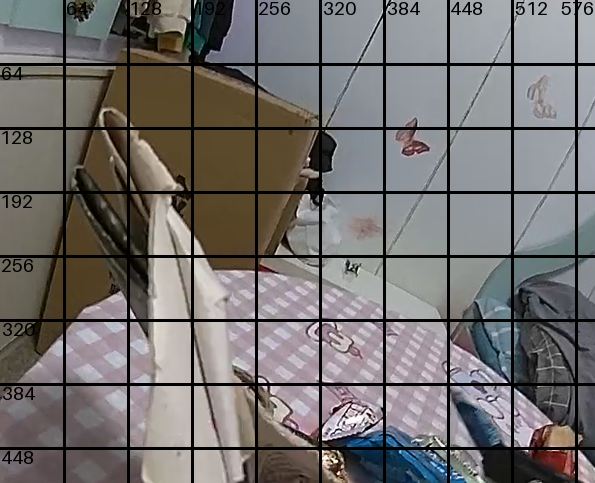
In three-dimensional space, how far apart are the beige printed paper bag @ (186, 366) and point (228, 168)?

The direct distance between the beige printed paper bag @ (186, 366) and point (228, 168) works out to 0.97 metres.

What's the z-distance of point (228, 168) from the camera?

The camera sees point (228, 168) at a depth of 1.04 metres.

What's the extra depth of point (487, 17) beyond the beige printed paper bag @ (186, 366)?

The depth of point (487, 17) exceeds that of the beige printed paper bag @ (186, 366) by 1.45 metres.

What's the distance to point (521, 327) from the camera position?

Measured from the camera, point (521, 327) is 1.56 metres away.

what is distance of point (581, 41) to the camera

The image puts point (581, 41) at a depth of 1.51 metres.

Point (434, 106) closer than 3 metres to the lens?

Yes

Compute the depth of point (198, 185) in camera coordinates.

Along the camera's viewing axis, point (198, 185) is 1.05 metres out.

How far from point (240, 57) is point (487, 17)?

The actual distance between point (487, 17) and point (240, 57) is close to 0.87 metres.

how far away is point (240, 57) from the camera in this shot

Point (240, 57) is at a depth of 1.59 metres.

